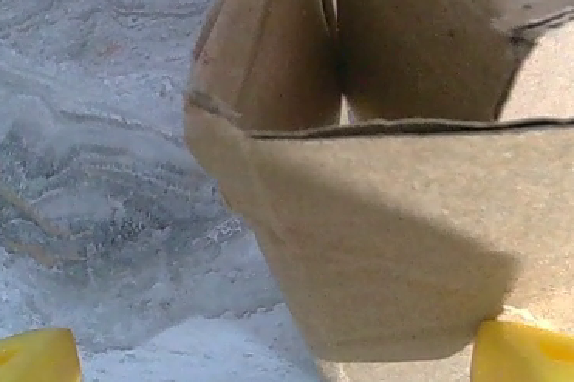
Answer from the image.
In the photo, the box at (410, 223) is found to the right of the gripper.
